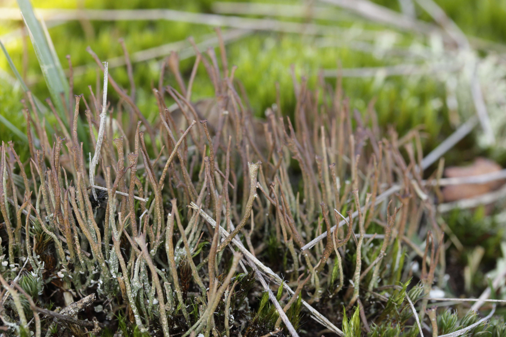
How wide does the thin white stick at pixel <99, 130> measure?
0.1 cm

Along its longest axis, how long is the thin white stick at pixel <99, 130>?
2.9 cm

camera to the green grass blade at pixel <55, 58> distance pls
13.2 cm

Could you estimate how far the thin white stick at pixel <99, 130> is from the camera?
10.8 cm

